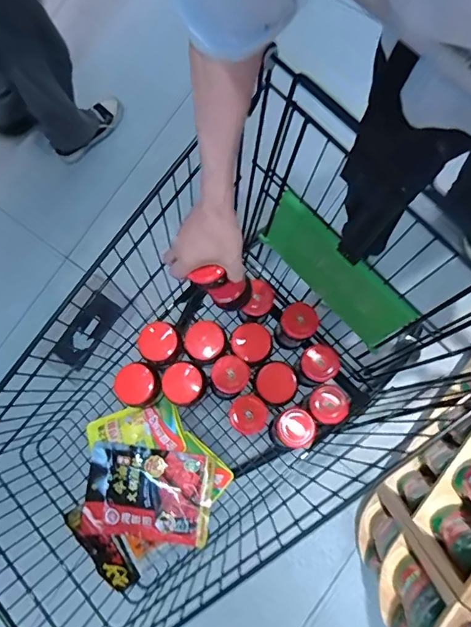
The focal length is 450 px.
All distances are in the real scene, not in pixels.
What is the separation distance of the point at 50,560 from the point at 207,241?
57.6 centimetres

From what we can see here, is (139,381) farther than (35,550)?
Yes

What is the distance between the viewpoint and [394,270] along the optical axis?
115.4 cm

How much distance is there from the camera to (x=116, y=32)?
1522 mm

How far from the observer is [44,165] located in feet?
5.405

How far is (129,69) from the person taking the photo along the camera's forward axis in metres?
1.562

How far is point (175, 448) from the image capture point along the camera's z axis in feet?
2.828

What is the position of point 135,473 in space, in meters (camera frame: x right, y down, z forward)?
(-0.185, 0.296, 0.845)

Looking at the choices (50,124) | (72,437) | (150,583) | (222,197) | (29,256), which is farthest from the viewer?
(29,256)

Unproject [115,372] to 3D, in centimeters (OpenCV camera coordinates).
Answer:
(-24.7, 12.0, 93.4)

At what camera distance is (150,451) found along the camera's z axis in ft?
2.773

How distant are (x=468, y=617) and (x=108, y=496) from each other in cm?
60.0

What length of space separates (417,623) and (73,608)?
0.541m

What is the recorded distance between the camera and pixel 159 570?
2.805 ft

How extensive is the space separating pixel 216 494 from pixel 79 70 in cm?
139.4

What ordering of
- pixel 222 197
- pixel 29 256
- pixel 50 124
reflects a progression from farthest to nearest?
1. pixel 29 256
2. pixel 50 124
3. pixel 222 197

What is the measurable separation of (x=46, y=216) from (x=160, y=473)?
1.215 metres

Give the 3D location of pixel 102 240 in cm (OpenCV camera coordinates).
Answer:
(-45.5, -24.9, 152.9)

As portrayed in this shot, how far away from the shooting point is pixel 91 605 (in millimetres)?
727

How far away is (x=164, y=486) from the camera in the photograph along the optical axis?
0.839 metres

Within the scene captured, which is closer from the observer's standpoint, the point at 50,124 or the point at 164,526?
the point at 164,526

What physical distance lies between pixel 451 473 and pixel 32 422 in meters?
0.822

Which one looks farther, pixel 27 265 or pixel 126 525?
pixel 27 265
